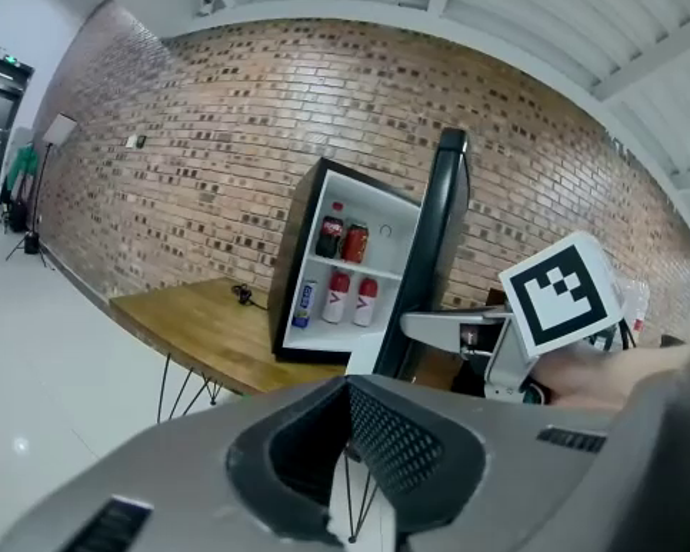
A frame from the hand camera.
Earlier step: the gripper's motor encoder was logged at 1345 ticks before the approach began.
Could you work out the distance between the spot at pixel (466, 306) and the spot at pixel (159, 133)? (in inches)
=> 88.1 inches
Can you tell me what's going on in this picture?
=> A wide-angle view from a gripper shows an open mini fridge holding a few drinks on a wooden table against a brick wall, with another gripper-like device bearing a black-and-white square marker at the door.
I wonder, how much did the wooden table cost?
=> The photo can't tell us what the table cost.
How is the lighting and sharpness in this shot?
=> The scene is brightly lit, but the image is a bit soft and strongly curved by a wide-angle lens.
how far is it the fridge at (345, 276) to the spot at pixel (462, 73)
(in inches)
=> 53.3 inches
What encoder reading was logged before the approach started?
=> 1345 ticks
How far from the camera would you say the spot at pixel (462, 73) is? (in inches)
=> 33.5 inches
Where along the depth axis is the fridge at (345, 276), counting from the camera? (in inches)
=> 27.5 inches
